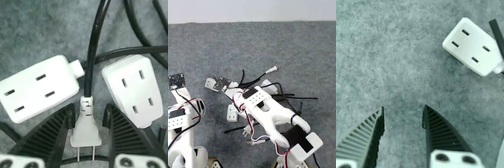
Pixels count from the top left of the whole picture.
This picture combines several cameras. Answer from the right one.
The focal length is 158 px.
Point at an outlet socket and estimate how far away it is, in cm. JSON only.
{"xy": [474, 47], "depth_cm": 13.2}
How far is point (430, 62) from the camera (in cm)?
15.3
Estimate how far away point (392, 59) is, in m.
0.15
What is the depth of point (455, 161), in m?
0.07
